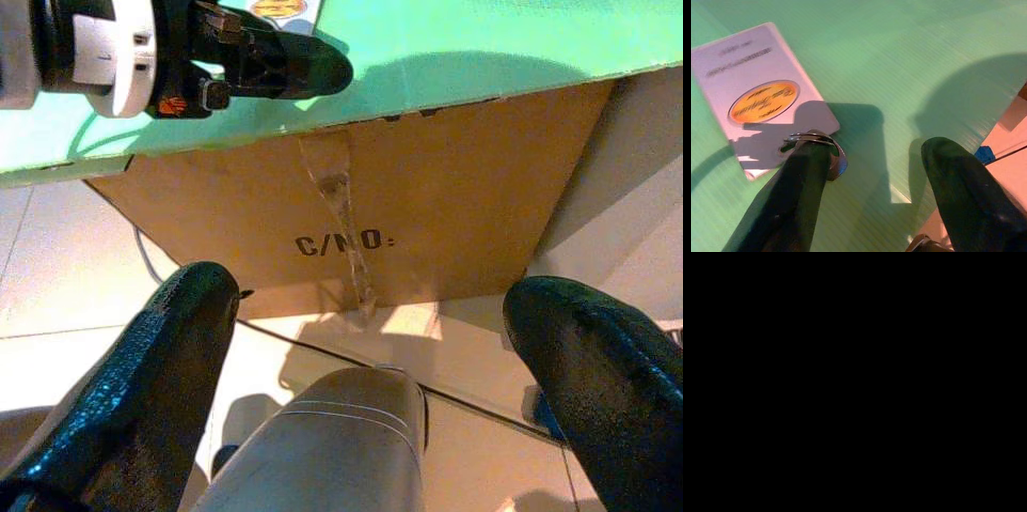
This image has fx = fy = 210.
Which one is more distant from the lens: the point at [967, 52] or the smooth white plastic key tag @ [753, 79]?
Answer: point at [967, 52]
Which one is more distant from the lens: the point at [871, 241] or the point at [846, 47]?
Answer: point at [846, 47]
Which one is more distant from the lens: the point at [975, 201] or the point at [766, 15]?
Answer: point at [766, 15]
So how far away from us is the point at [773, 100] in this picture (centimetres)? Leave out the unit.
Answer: 12.2
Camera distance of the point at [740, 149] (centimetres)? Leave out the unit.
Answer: 10.9
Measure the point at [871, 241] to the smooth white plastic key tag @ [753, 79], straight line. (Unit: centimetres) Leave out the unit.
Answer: 11.0
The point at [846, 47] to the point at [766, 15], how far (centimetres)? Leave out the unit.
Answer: 6.3
